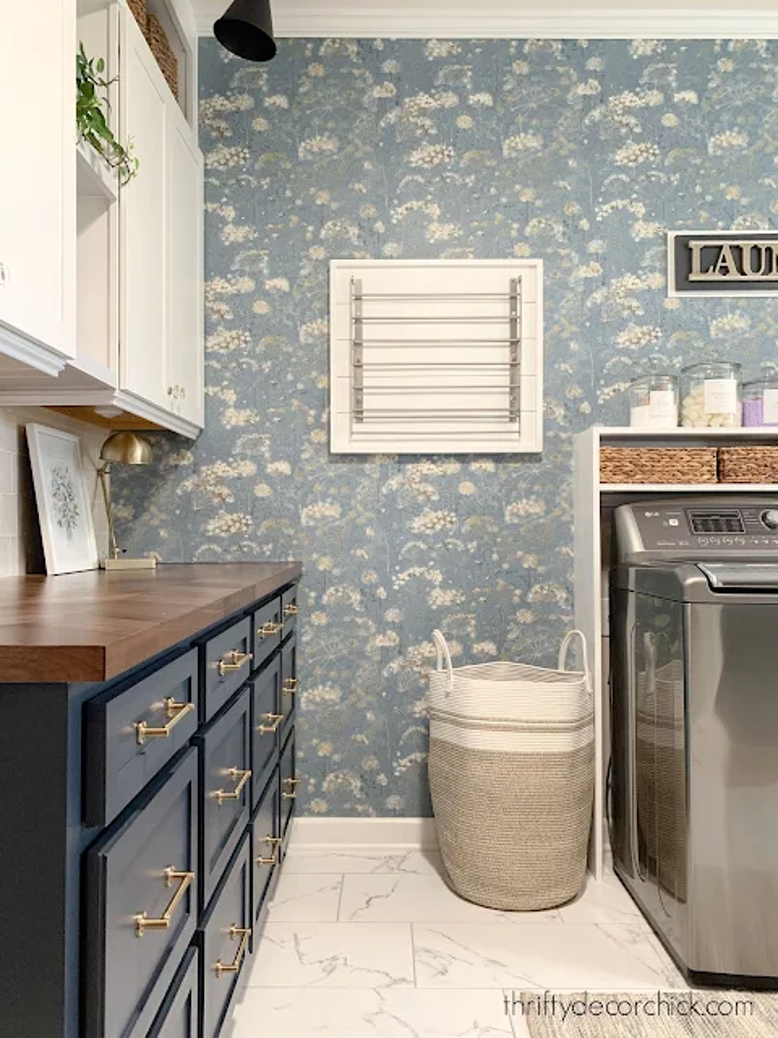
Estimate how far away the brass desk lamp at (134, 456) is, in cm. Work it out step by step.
Opposite edges: (123, 432), (129, 569)
Real span ≈ 39.3 cm
Apparent span = √((129 − 123)² + (569 − 432)²) = 137 px
Focal length ≈ 850 px
Depth = focal length × real span / apparent span = 850 × 39.3 / 137 = 243.8 cm
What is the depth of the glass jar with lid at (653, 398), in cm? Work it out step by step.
Opposite edges: (653, 374), (653, 430)
Real span ≈ 17.6 cm
Apparent span = 430 − 374 = 56 px
Depth = focal length × real span / apparent span = 850 × 17.6 / 56 = 267.1 cm
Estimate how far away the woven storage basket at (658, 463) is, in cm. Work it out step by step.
Opposite edges: (599, 465), (717, 465)
Real span ≈ 36.0 cm
Apparent span = 717 − 599 = 118 px
Depth = focal length × real span / apparent span = 850 × 36.0 / 118 = 259.3 cm
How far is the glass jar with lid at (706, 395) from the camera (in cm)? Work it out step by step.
Opposite edges: (711, 361), (711, 428)
Real span ≈ 21.2 cm
Apparent span = 428 − 361 = 67 px
Depth = focal length × real span / apparent span = 850 × 21.2 / 67 = 269.0 cm
